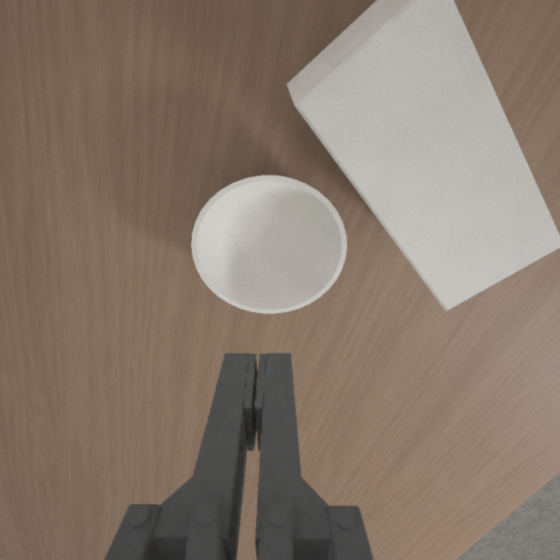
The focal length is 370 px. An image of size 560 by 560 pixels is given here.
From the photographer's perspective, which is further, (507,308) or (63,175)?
(507,308)

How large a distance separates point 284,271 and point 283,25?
13.8cm

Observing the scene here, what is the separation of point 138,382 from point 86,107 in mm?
217

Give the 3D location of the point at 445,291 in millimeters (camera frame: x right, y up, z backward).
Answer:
(76, -5, -168)

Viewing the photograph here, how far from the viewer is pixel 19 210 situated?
23.0 centimetres

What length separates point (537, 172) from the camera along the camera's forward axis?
0.223 m

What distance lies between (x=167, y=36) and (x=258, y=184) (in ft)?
0.276

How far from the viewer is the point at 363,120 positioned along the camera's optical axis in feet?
0.419

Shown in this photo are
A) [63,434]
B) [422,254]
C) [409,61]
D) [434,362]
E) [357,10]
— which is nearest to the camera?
[409,61]

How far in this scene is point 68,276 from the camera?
25.7 cm

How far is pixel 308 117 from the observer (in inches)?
4.99

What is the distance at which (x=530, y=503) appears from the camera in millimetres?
2036

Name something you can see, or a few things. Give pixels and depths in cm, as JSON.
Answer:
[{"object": "bowl", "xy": [269, 244], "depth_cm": 24.1}, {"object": "block", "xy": [427, 145], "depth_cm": 13.3}]

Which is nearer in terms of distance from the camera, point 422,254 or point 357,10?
point 422,254

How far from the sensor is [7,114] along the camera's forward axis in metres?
0.200

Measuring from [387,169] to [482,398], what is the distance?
0.287 m

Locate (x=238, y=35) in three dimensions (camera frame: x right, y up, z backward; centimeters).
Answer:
(-2.1, 12.2, -18.3)

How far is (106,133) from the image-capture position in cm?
20.6
